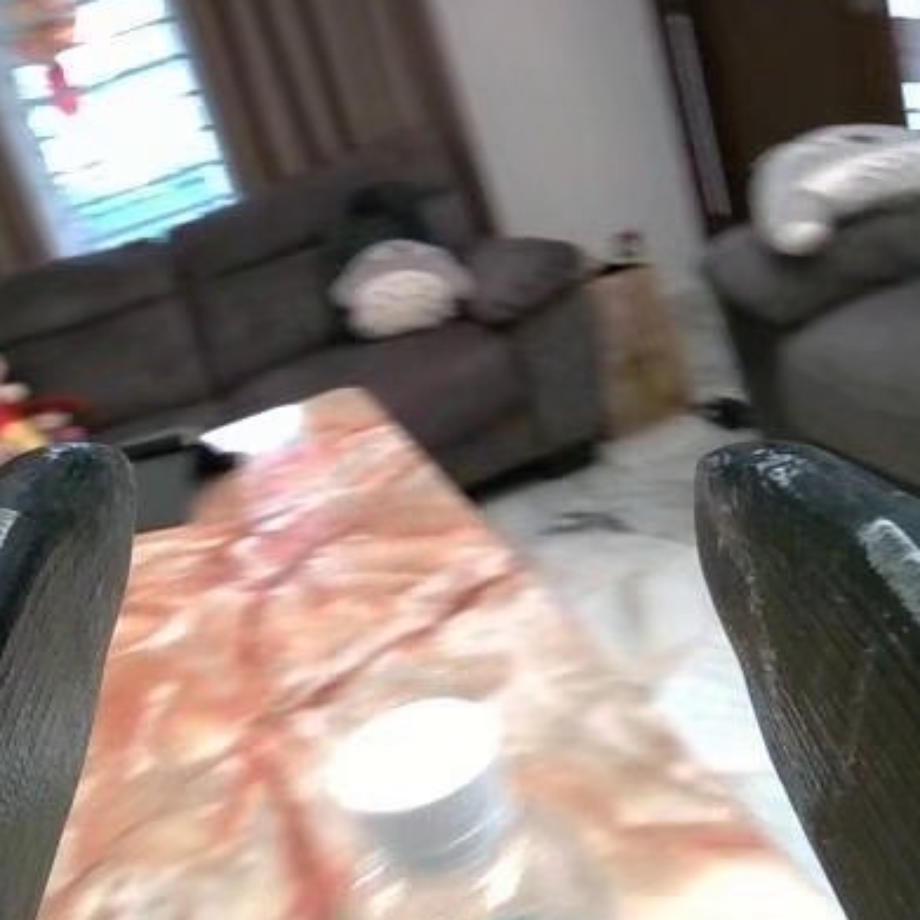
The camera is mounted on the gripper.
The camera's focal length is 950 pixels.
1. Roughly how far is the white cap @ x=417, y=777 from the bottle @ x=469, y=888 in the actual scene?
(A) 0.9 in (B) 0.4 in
A
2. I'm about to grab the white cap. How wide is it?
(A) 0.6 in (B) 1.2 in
B
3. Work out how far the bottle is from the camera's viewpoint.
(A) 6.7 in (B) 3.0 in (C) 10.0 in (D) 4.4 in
A
